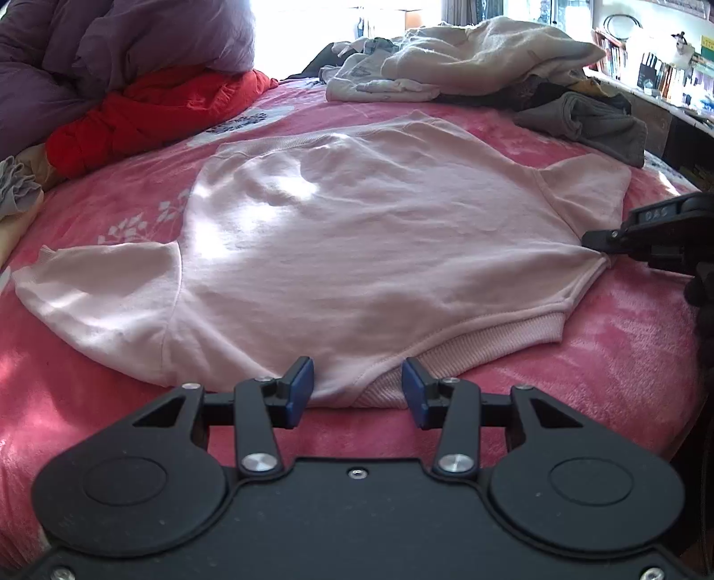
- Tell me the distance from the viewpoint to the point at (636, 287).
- 19.5 cm
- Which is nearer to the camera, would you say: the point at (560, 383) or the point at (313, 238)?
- the point at (560, 383)
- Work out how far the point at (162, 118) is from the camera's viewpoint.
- 44.6 cm
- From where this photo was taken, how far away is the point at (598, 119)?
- 40.6 cm
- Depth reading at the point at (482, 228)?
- 24.5 cm
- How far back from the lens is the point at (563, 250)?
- 21.9 cm
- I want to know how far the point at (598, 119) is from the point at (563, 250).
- 41.0 cm
